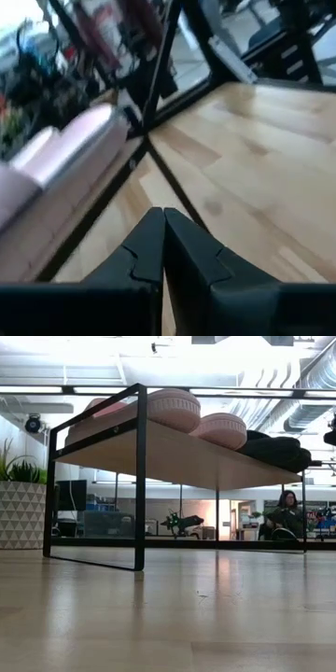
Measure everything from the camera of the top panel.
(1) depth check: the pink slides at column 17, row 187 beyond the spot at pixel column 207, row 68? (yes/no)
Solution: No
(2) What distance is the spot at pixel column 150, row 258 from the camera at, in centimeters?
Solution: 6.6 cm
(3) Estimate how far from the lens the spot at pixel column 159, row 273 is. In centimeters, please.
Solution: 6.1 cm
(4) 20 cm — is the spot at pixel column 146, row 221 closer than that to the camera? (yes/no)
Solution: Yes
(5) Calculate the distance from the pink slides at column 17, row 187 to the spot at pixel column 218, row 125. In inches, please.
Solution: 17.8 in
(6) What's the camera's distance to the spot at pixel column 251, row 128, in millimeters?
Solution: 509 mm
